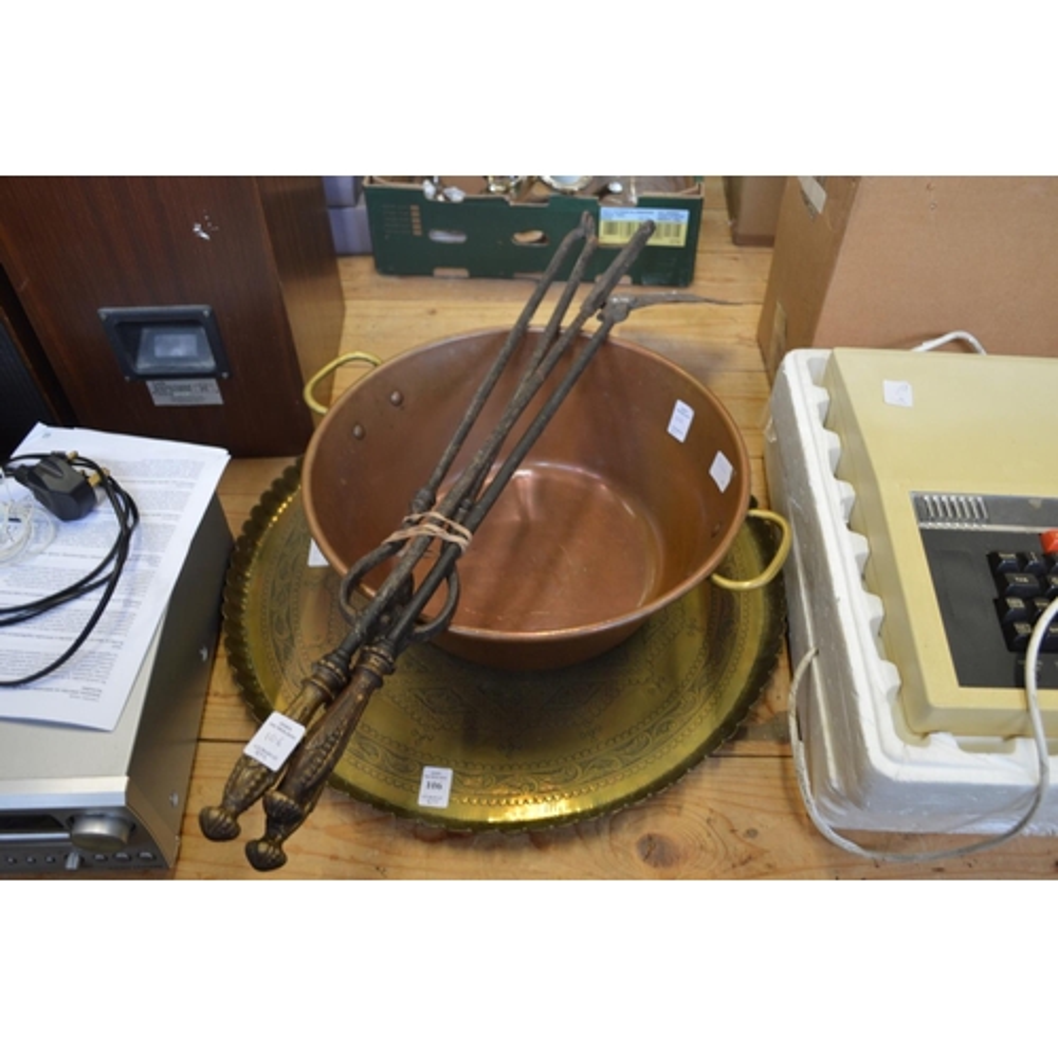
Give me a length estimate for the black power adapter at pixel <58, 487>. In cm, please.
Roughly 7.0 cm at its longest.

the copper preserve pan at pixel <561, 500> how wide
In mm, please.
That'd be about 296 mm.

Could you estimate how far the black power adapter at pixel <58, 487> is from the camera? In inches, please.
Around 41.5 in.

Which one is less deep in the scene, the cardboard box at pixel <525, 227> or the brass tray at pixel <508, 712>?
Going with the brass tray.

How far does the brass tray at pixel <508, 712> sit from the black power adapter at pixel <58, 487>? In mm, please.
I'd say 404 mm.

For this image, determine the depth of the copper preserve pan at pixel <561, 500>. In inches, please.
The camera is 49.1 in from the copper preserve pan at pixel <561, 500>.

